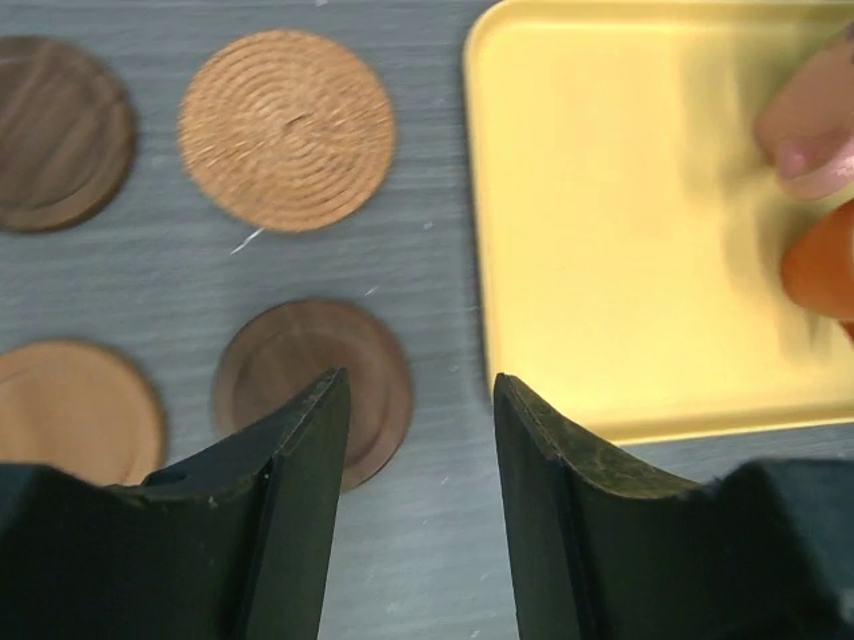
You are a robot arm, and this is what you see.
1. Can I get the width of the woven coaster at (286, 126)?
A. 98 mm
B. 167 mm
A.
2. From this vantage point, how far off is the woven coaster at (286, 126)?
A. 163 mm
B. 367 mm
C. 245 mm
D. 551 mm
C.
